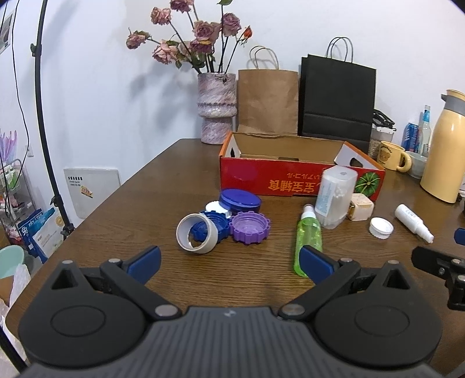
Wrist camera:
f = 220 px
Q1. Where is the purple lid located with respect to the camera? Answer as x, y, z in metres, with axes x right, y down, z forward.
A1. 0.025, 0.043, 0.284

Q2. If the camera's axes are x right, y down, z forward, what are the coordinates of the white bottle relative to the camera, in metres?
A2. 0.313, 0.049, 0.275

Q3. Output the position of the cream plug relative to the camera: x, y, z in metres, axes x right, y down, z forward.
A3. 0.213, 0.022, 0.306

